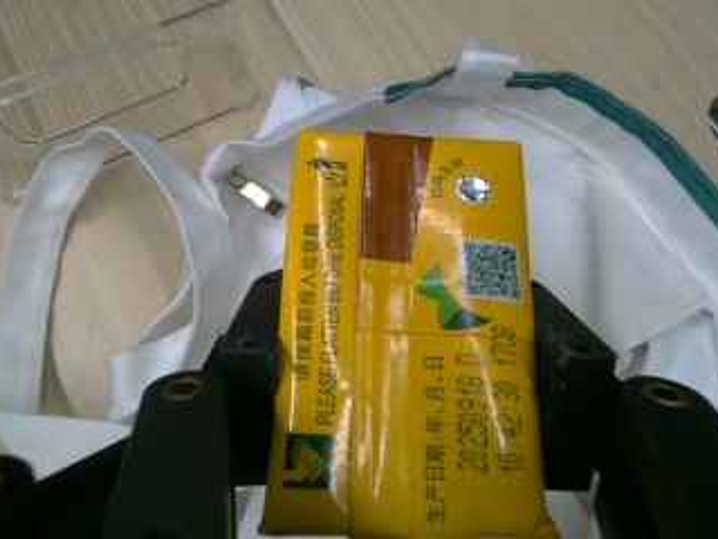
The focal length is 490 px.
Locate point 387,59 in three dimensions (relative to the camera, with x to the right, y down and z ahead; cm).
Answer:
(1.7, -12.8, 29.7)

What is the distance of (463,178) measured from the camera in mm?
84

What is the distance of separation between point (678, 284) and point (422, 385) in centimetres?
17.0

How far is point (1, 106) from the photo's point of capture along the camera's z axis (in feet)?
0.659

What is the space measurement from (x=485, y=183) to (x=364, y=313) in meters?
0.031

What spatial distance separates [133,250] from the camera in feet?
0.832

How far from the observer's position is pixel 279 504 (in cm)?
6.9

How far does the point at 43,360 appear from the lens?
0.233 m

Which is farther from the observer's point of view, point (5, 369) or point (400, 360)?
point (5, 369)

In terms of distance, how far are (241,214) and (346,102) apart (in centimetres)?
7.2

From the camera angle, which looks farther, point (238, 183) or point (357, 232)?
point (238, 183)

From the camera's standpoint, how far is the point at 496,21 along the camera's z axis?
0.311 meters

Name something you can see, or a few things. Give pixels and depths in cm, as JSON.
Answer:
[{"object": "yellow carton", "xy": [409, 326], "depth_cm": 7.6}, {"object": "white bag", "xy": [613, 225], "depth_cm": 21.3}]

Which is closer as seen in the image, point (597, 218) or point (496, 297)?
point (496, 297)

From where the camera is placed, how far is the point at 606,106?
213 mm

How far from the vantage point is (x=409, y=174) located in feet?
0.277

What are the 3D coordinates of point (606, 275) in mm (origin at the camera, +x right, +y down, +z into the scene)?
(105, 2, 209)

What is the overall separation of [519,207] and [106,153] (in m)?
0.229
